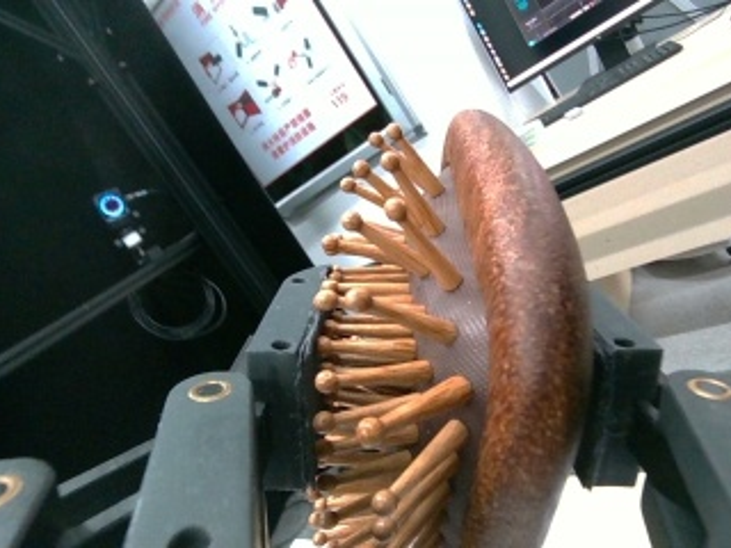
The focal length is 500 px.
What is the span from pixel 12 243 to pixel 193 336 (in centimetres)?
49.5

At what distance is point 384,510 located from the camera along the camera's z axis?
0.071m

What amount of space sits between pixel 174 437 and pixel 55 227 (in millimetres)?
1429

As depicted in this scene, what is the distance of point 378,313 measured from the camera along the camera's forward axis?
85mm

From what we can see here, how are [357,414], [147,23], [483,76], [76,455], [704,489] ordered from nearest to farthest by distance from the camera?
1. [704,489]
2. [357,414]
3. [76,455]
4. [147,23]
5. [483,76]

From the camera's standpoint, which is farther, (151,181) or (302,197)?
(302,197)

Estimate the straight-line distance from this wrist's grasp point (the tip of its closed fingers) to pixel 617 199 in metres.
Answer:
1.280

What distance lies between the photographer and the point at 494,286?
6.8 centimetres

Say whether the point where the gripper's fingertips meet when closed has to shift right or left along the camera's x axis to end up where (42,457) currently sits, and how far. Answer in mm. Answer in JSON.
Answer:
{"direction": "left", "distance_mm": 743}

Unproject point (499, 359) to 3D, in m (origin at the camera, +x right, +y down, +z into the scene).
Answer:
(0.018, 0.011, 0.065)

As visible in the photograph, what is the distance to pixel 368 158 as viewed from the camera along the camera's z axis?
1435 mm

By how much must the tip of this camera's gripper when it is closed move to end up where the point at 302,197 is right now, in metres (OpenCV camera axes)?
(-0.213, -0.253, 1.481)

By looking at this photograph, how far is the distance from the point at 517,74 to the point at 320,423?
1655 mm

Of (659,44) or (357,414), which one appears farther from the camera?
(659,44)

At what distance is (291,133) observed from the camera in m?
1.500

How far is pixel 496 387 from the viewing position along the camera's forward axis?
0.065 m

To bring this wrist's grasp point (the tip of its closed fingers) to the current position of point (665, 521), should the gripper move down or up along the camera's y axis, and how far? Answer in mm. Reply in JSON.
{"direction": "down", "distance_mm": 27}

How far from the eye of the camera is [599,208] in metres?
1.247

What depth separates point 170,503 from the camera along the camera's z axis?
0.177 feet

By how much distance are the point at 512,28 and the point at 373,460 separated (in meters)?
1.625

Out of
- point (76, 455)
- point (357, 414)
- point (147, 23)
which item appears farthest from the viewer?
point (147, 23)

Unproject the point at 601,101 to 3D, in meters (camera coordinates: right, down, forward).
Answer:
(0.611, -0.446, 1.248)

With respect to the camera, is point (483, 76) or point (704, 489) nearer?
point (704, 489)

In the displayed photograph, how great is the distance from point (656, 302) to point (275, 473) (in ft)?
6.011

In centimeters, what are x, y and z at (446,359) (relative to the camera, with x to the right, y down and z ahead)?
(1.3, 1.4, 8.1)

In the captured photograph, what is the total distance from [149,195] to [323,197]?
50.9cm

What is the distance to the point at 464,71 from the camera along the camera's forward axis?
1415 millimetres
